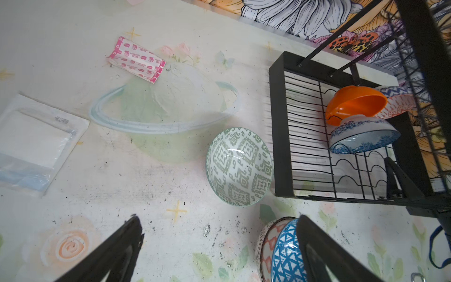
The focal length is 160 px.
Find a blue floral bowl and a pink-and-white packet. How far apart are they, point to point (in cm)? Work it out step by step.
Blue floral bowl: pixel (359, 128), depth ≈ 30.8 cm
Pink-and-white packet: pixel (130, 57), depth ≈ 29.8 cm
Difference in the image plane ≈ 45.7 cm
Depth difference = 30.8 - 29.8 = 1.0 cm
Total distance = sqrt(difference in the image plane^2 + depth difference^2) = sqrt(45.7^2 + 1.0^2) = 45.7 cm
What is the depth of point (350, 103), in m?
0.358
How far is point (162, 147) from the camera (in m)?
0.278
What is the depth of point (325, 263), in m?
0.073
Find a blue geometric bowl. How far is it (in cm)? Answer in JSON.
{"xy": [287, 266], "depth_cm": 20.0}
